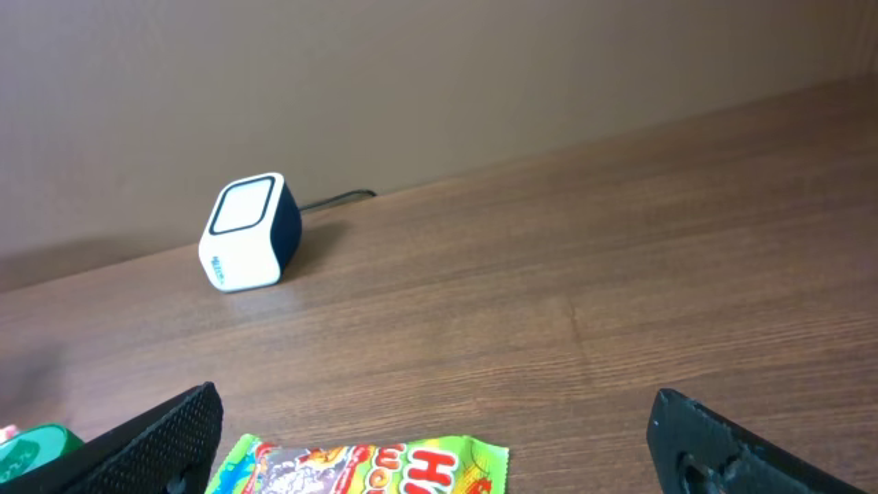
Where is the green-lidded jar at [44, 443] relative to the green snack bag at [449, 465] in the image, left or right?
left
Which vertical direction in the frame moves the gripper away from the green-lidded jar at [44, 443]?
up
